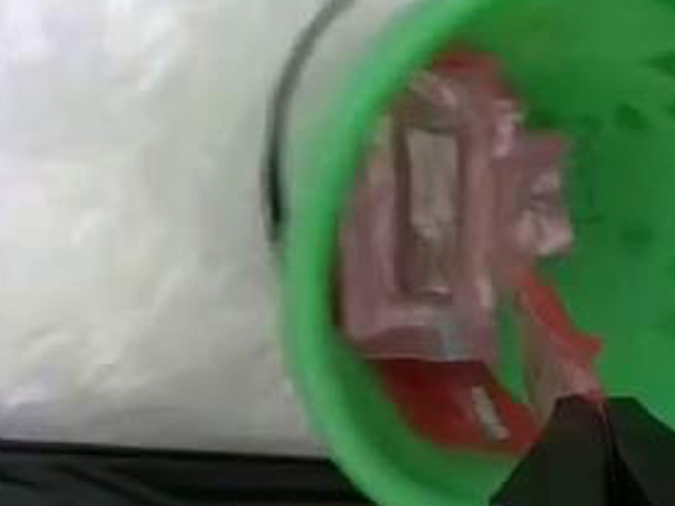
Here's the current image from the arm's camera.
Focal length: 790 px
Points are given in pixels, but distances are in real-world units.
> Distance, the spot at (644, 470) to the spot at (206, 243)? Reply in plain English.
The spot at (644, 470) and the spot at (206, 243) sit about 9.9 inches from each other.
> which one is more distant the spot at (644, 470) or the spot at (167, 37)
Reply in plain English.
Between the spot at (644, 470) and the spot at (167, 37), the one lying at greater depth is the spot at (167, 37).
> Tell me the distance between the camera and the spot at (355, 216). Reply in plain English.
Measured from the camera, the spot at (355, 216) is 11.2 inches away.
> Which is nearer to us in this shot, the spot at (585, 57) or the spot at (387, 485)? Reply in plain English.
Comparing the spot at (585, 57) with the spot at (387, 485), the nearer to the camera is the spot at (387, 485).
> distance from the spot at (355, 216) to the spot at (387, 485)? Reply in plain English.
The distance from the spot at (355, 216) to the spot at (387, 485) is 4.3 inches.
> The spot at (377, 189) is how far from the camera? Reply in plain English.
As far as I can tell, the spot at (377, 189) is 11.4 inches from the camera.
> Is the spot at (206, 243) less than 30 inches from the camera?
yes
